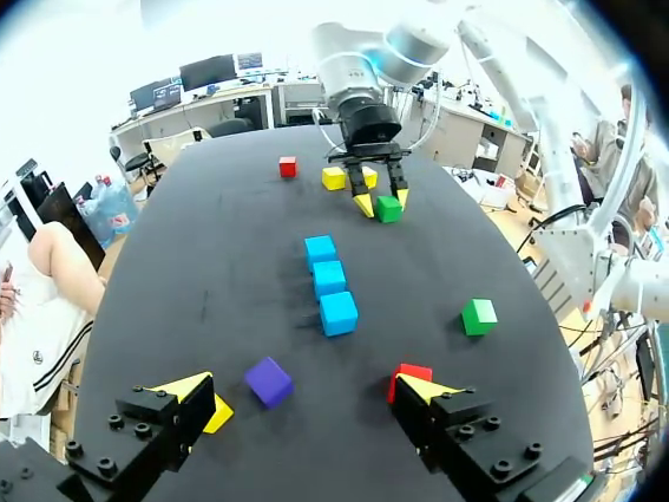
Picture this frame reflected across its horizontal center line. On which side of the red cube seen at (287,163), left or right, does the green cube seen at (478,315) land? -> Right
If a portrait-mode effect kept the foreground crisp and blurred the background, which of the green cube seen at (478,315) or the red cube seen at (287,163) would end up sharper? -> The green cube
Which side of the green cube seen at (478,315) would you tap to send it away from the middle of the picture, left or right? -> Left
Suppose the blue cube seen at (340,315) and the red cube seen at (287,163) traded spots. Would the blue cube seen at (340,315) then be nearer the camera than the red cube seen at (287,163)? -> No
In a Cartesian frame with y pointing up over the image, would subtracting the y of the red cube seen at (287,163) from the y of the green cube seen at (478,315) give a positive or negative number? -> Negative
